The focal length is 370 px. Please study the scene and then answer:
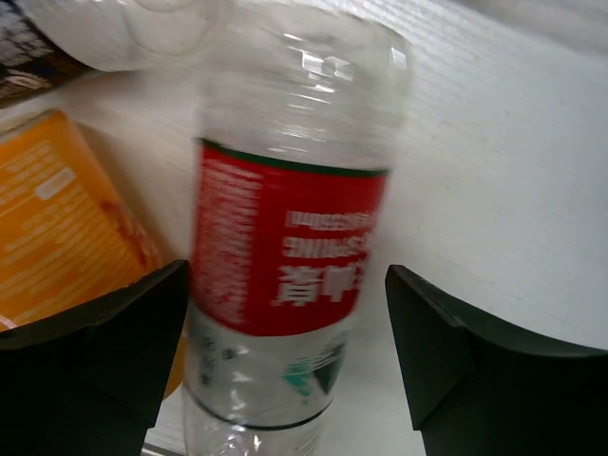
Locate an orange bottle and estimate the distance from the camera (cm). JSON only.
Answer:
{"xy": [57, 228], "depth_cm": 11.4}

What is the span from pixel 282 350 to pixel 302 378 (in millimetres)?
16

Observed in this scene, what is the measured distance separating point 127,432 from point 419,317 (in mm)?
87

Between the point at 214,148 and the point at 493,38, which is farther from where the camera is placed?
the point at 493,38

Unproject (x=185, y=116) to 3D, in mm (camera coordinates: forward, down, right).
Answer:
(155, -49, -50)

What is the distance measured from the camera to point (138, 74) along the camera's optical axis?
150 mm

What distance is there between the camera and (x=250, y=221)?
0.110 metres

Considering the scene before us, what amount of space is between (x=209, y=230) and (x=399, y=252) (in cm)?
9.1

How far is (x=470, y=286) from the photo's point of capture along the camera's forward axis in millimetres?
175

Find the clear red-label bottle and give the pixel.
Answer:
(285, 237)

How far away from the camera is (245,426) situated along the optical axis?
0.135 meters

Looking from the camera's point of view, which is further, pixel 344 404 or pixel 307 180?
pixel 344 404

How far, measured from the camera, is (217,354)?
0.128 meters

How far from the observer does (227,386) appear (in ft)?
0.428

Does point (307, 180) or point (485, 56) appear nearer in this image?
point (307, 180)

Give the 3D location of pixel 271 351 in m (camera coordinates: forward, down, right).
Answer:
(0.125, 0.040, -0.011)

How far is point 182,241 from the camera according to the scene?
0.173m

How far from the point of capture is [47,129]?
115 millimetres

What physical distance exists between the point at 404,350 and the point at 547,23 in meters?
0.133
